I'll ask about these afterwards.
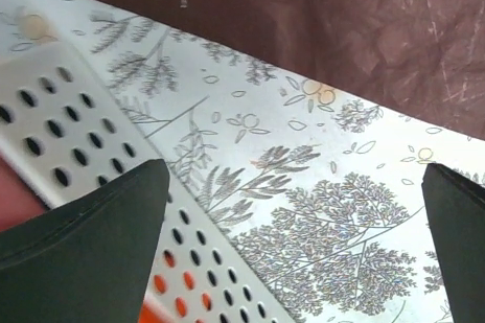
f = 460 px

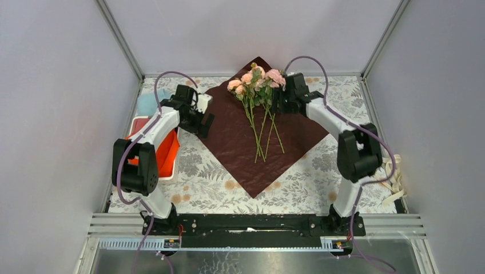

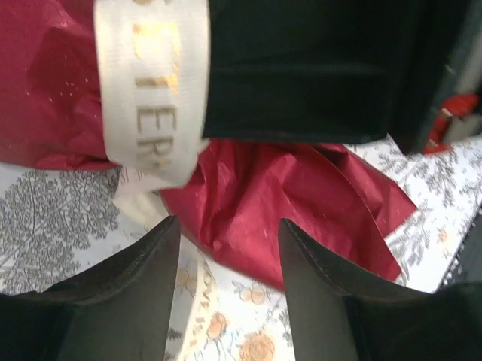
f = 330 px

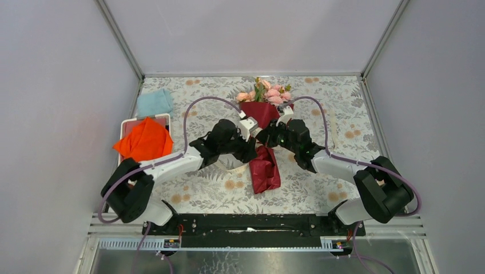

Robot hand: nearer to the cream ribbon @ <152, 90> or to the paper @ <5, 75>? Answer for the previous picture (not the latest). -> the cream ribbon
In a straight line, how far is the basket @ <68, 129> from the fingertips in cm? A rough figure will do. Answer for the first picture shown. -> 10 cm
